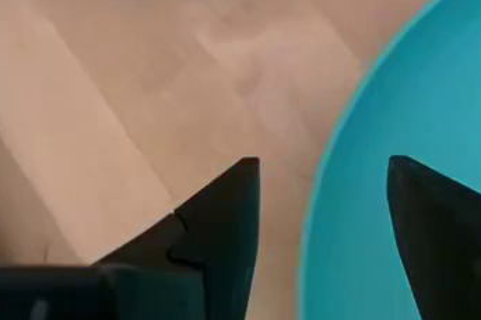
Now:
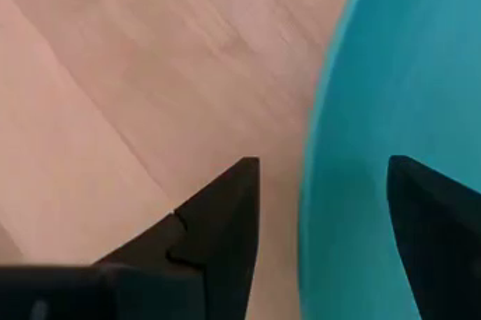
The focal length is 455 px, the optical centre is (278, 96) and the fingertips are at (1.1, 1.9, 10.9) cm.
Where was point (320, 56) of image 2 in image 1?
[322, 143]
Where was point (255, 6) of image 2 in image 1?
[274, 105]
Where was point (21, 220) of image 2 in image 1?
[89, 244]
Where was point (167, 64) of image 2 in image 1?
[206, 141]
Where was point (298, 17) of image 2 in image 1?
[305, 116]
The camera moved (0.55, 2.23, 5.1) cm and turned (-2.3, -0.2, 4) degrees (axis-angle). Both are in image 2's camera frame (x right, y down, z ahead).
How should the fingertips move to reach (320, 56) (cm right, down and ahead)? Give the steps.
Match in image 1: (322, 143)
Lens distortion: small
Corrected for the turn = (322, 143) rotated by (2.3, 0.2, -4) degrees = (326, 121)
Disparity in y = 121 − 56 = 65 px
Pixels from centre = 121 − 96 = 25 px
Depth = (focal length × move down − pixels from centre × move ahead) ÷ disparity = (455 × 2.23 − 25 × 5.1) ÷ 65 = (1014.65 − 127.5) ÷ 65 = 887.15 ÷ 65 = 13.6 cm
Right of the camera = (x − centre x) × depth ÷ focal length = (320 − 278) × 13.6 ÷ 455 = 1.3 cm
Down from the camera = (y − centre y) × depth ÷ focal length = (56 − 96) × 13.6 ÷ 455 = -1.2 cm
From the fingertips = (right, down, depth) − fingertips = (1.3, -1.2, 13.6) − (1.1, 1.9, 10.9) = (0.2, -3.1, 2.7) cm
Between the fingers? no
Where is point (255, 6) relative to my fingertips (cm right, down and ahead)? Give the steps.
Match in image 1: (274, 105)
Lens distortion: small
Corrected for the turn = (274, 105) rotated by (2.3, 0.2, -4) degrees = (276, 87)
Disparity in y = 87 − 6 = 81 px
Pixels from centre = 87 − 96 = -9 px
Depth = (focal length × move down − pixels from centre × move ahead) ÷ disparity = (455 × 2.23 − (-9) × 5.1) ÷ 81 = (1014.65 − (-45.9)) ÷ 81 = 1060.55 ÷ 81 = 13.1 cm
Right of the camera = (x − centre x) × depth ÷ focal length = (255 − 278) × 13.1 ÷ 455 = -0.7 cm
Down from the camera = (y − centre y) × depth ÷ focal length = (6 − 96) × 13.1 ÷ 455 = -2.6 cm
From the fingertips = (right, down, depth) − fingertips = (-0.7, -2.6, 13.1) − (1.1, 1.9, 10.9) = (-1.8, -4.5, 2.2) cm
Between the fingers? no
